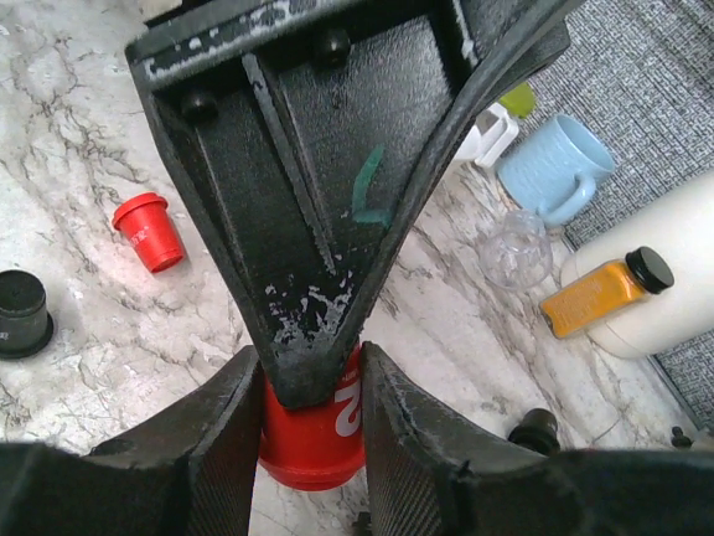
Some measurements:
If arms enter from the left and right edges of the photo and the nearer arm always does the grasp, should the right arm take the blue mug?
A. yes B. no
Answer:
A. yes
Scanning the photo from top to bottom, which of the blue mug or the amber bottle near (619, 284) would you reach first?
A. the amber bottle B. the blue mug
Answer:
B. the blue mug
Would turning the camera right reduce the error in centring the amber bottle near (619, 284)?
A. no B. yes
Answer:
B. yes
